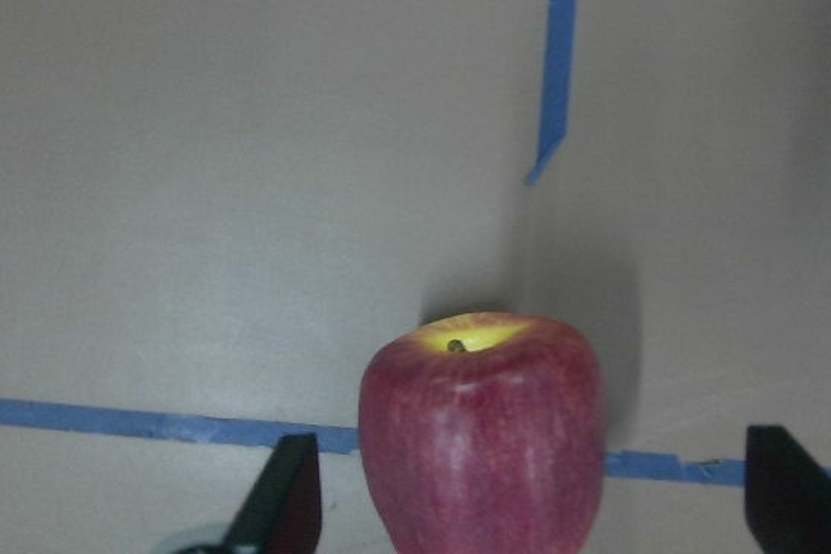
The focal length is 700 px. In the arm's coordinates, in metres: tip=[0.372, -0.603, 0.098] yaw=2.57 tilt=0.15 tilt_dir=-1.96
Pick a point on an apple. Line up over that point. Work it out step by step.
Apple: at (480, 404)
Where the gripper would land: (522, 404)
Offset right in the picture ≈ -0.012 m
Offset up in the picture ≈ 0.000 m
Picture right, in the arm's axes = (cos(yaw), sin(yaw)) = (cos(2.57), sin(2.57)) = (-0.841, 0.541)
Picture up, in the arm's axes = (-sin(yaw), cos(yaw)) = (-0.541, -0.841)
Move = offset right × picture right + offset up × picture up = -0.012 × (-0.841, 0.541) + 0.000 × (-0.541, -0.841) = (0.010, -0.006) m
New position = tip + move = (0.372, -0.603) + (0.010, -0.006) = (0.382, -0.609) m
Length of the move = √(0.010² + (-0.006)²) = 0.012 m
Lined up already (within 0.02 m)? 0.012 < 0.02, so yes
